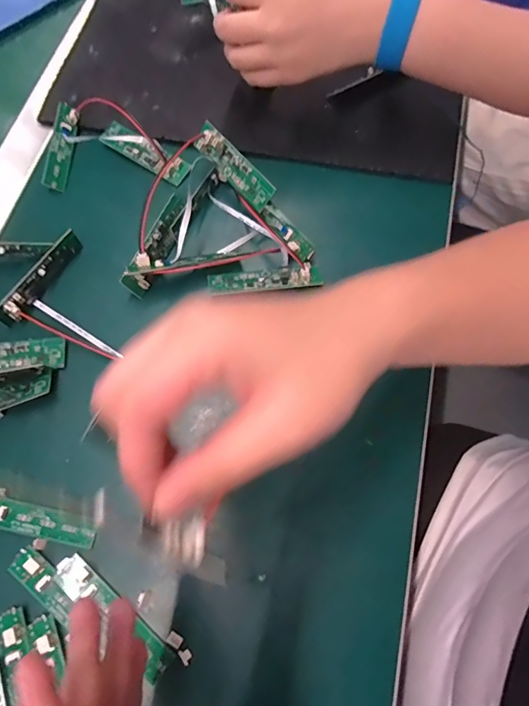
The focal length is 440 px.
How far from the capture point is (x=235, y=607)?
261 mm

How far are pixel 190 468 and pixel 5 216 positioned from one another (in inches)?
12.22

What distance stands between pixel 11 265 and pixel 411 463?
1.095 feet

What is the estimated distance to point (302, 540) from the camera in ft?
0.90

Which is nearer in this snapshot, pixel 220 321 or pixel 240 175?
pixel 220 321

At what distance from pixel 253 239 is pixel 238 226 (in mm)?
17

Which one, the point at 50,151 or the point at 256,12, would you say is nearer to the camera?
the point at 256,12

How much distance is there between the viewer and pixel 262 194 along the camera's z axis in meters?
0.34

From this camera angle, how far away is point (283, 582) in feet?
0.87

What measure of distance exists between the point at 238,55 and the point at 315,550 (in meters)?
0.35

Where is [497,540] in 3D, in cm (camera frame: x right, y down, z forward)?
(18.6, 15.0, 35.5)

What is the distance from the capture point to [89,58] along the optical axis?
41.6 centimetres

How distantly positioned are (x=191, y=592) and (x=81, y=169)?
1.099 feet

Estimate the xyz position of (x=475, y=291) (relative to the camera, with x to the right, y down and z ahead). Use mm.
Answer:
(114, -33, 238)

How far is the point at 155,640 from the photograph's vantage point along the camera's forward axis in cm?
25.5

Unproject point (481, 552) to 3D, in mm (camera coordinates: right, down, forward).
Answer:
(174, 160, 355)

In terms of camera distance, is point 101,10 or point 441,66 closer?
point 441,66

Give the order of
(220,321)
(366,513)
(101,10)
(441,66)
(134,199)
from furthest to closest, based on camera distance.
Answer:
(101,10), (134,199), (441,66), (366,513), (220,321)

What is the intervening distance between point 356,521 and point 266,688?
0.343 feet

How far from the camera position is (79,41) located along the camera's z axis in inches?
16.72

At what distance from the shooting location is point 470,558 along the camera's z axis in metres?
0.36

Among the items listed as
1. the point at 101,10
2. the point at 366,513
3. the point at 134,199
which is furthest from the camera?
the point at 101,10

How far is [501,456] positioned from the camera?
409mm
